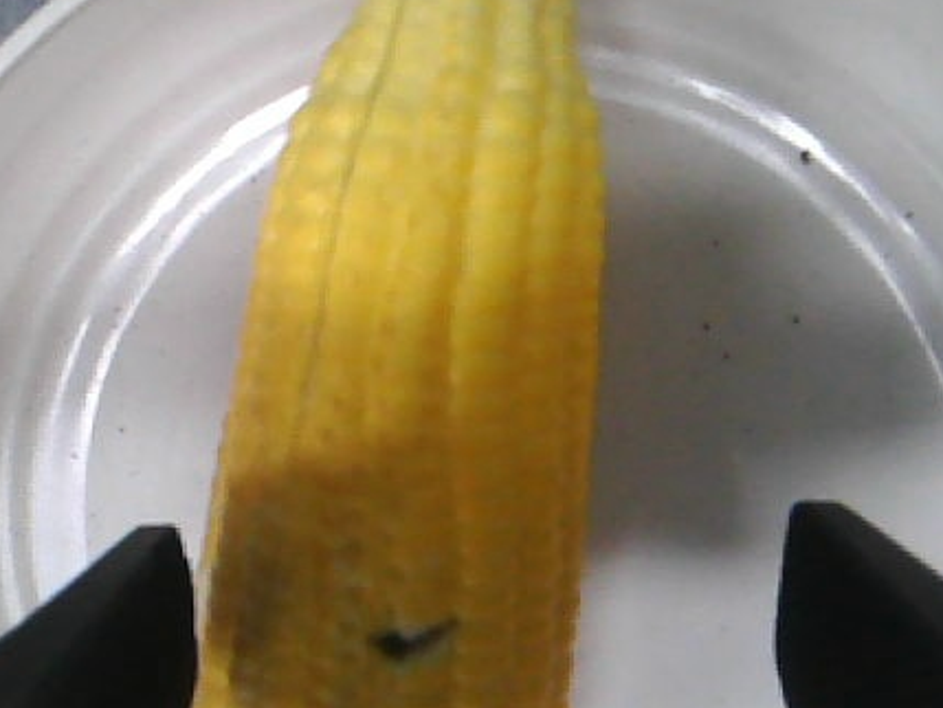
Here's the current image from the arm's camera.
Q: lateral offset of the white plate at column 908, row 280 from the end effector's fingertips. Approximately 6.4cm to the right.
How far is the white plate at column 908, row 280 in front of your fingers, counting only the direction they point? 5.1cm along the approach axis.
